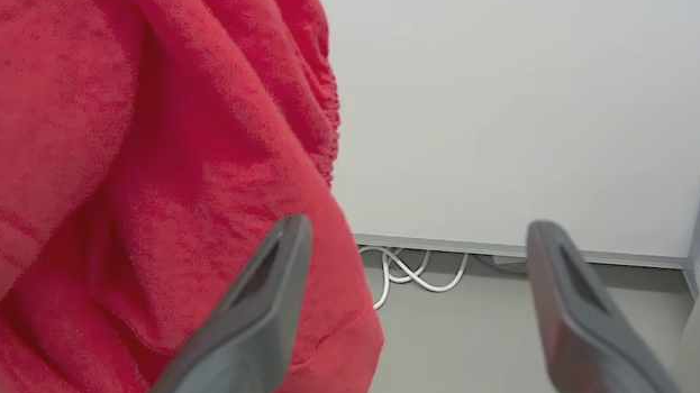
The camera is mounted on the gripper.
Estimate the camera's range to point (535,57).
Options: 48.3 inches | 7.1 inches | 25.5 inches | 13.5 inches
25.5 inches
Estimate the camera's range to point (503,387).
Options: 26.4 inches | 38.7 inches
26.4 inches
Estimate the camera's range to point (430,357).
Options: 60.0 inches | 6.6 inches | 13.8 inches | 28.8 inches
28.8 inches
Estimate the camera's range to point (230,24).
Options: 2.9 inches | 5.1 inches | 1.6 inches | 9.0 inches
5.1 inches
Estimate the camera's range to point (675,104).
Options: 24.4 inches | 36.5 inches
24.4 inches
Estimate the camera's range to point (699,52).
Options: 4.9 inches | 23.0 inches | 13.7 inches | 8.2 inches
23.0 inches
